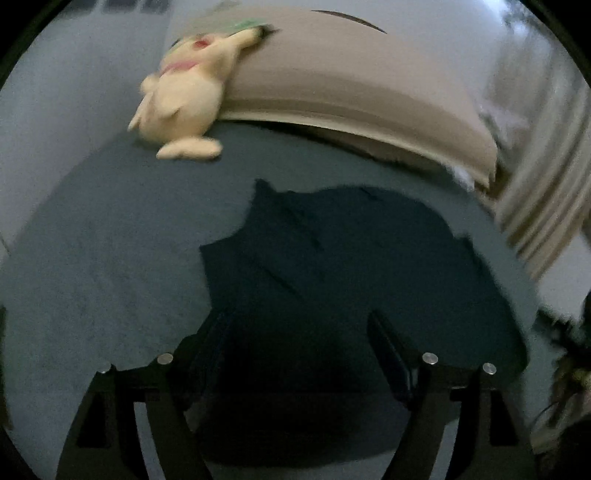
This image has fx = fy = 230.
Query: What's the camera depth reading for the yellow plush toy at <185, 103>?
Result: 32.2 cm.
Query: What distance separates the grey-blue bed at <111, 259> from the camera?
Result: 19.1 cm.
Query: Distance from camera: which is greater, the tan headboard cushion at <351, 81> or pixel <243, 215>?
Result: The tan headboard cushion at <351, 81>.
Query: How far from the yellow plush toy at <185, 103> is pixel <163, 335>?
Result: 39.5 cm.
